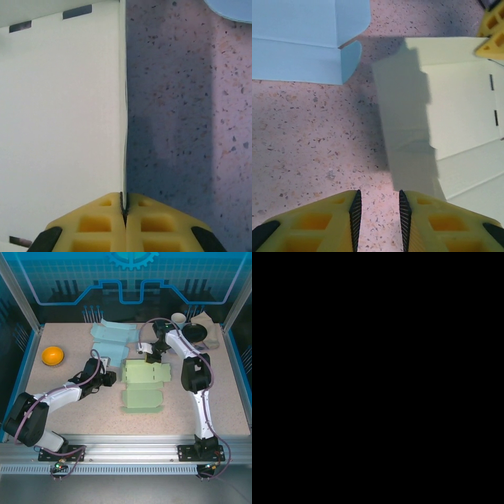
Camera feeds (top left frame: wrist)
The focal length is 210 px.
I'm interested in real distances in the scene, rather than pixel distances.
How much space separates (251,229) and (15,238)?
0.163 meters

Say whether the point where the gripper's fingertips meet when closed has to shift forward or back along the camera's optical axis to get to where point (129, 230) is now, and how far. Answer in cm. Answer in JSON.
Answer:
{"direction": "back", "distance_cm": 3.2}

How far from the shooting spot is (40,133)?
0.138 m

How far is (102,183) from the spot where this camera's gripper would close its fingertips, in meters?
0.041

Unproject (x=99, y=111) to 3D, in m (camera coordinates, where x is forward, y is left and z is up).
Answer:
(0.133, 0.017, 0.009)

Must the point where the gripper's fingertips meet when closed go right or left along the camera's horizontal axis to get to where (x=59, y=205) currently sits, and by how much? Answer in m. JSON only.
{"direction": "left", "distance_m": 0.044}

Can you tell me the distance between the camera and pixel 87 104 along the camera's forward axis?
134 millimetres

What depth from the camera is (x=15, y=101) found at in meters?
0.141

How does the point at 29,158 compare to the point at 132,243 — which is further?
the point at 29,158

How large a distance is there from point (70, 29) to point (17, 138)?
0.273 feet

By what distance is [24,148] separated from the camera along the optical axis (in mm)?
139

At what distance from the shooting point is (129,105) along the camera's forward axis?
14.4cm

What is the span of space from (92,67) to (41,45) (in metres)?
0.040

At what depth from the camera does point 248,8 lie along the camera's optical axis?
12.4cm

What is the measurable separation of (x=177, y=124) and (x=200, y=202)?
5.6 cm

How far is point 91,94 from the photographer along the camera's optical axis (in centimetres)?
13.4

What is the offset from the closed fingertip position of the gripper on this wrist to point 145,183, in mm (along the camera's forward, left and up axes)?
(49, -14, -5)

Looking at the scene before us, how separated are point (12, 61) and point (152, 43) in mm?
99

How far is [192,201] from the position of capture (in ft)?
0.462

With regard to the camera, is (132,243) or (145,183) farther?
(145,183)

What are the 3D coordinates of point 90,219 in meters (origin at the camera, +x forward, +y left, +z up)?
(0.070, 0.012, -0.032)

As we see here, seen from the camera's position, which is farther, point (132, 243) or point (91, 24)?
point (91, 24)

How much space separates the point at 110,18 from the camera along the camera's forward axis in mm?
134

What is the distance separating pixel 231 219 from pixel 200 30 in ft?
0.434

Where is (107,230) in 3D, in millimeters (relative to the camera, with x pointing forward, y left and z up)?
(70, 6, -36)
